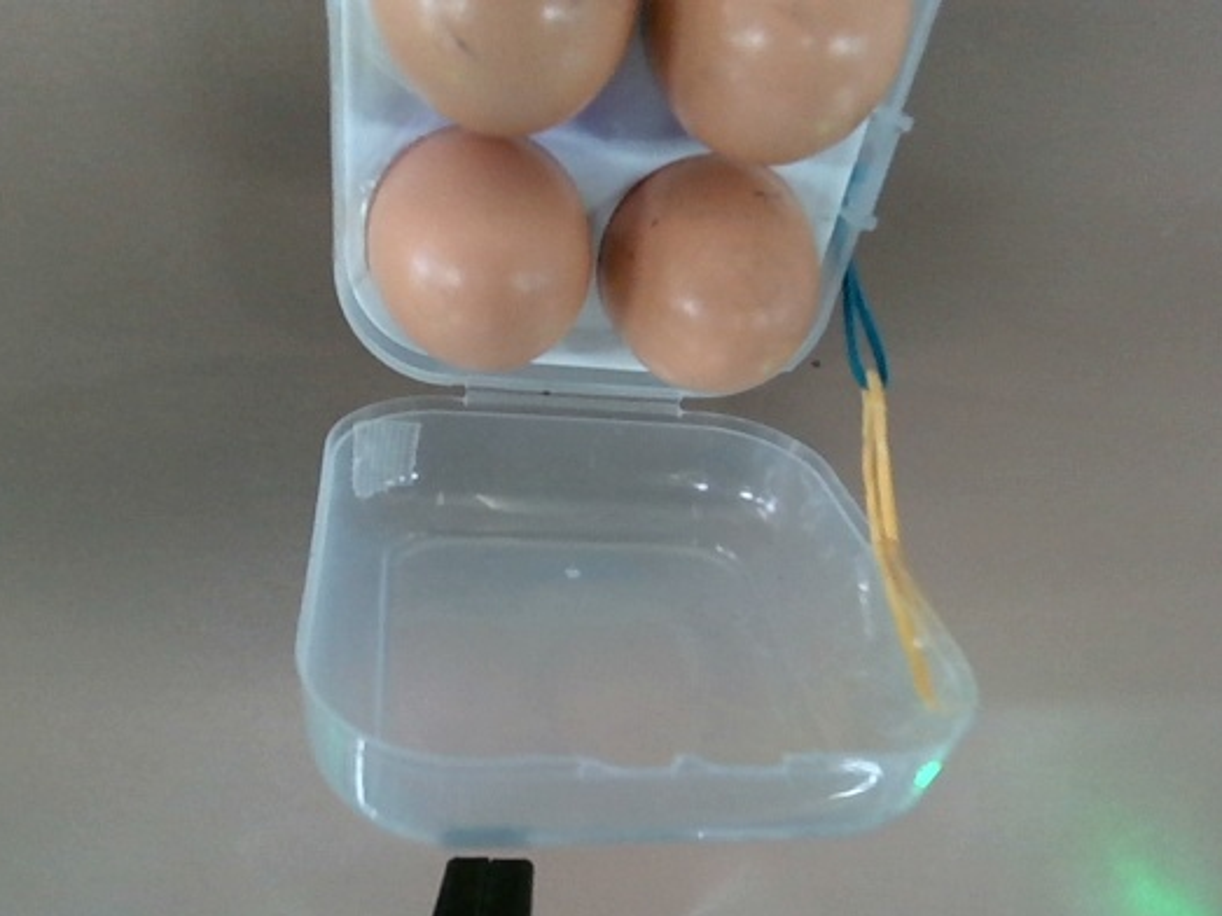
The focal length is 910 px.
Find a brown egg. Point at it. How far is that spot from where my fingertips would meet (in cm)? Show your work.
Where the fingertips would meet: pixel (490, 913), depth ~ 16.4 cm
Brown egg: pixel (477, 246), depth ~ 15.9 cm
Forward = object depth - fingertip depth = 15.9 - 16.4 = -0.5 cm
Right of the fingertips ~ -0.2 cm
Down from the fingertips ~ -11.9 cm
Total distance = sqrt(forward**2 + right**2 + down**2) = sqrt((-0.5)**2 + (-0.2)**2 + (-11.9)**2) = 11.9 cm
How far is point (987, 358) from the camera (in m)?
0.247
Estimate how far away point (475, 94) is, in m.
0.141
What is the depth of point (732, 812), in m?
0.161
